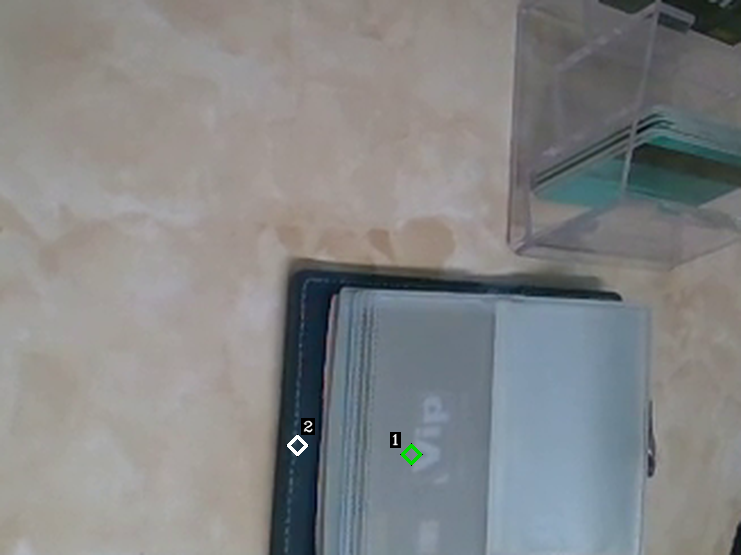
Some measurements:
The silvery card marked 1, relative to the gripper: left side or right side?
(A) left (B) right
(B) right
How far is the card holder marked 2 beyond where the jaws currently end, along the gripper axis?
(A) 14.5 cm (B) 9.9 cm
(A) 14.5 cm
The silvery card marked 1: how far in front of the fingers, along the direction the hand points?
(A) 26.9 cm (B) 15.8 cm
(B) 15.8 cm
